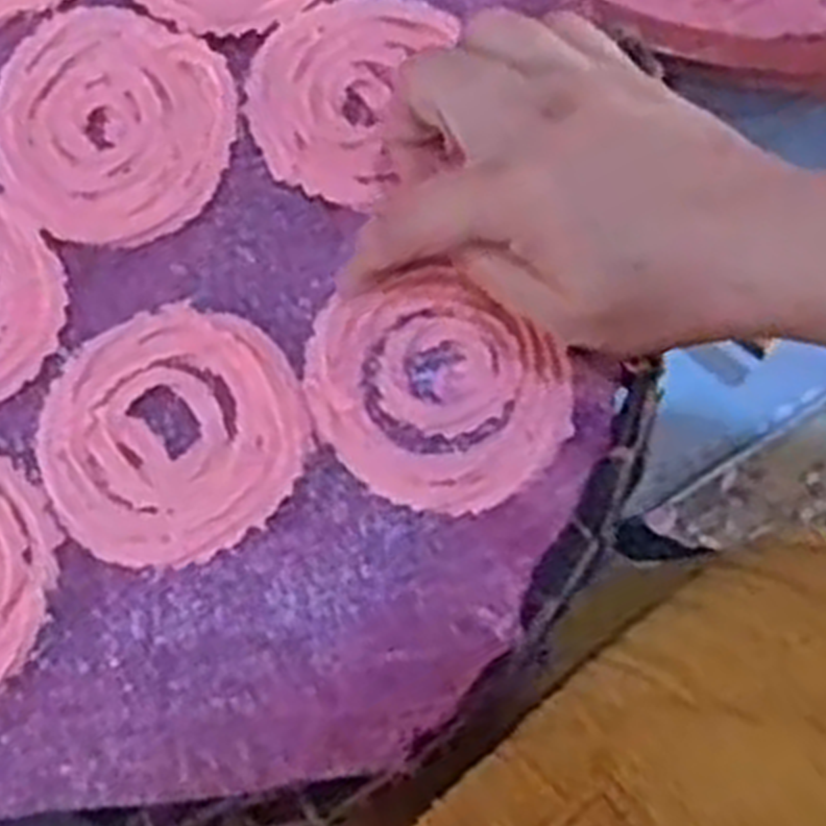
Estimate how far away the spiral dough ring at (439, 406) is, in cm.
42.9
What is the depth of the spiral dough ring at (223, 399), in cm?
43.8
